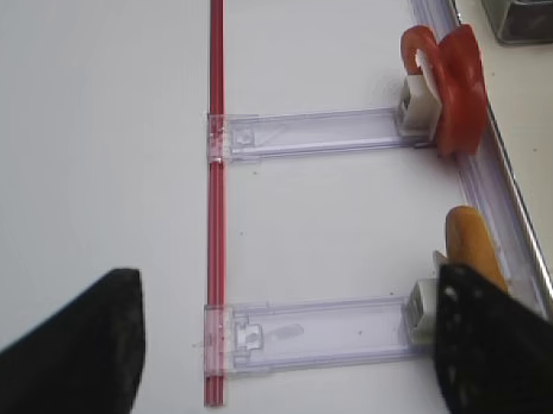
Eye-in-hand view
Need depth of the surface at (134, 18) from the camera. Answer: 16.0 inches, roughly.
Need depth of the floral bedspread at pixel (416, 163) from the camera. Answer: I can't see the floral bedspread here.
Do you see a red strip anywhere? Answer: Yes.
How far is the surface at (222, 138) from me, looking through this camera? Answer: Somewhere near 14.1 inches.
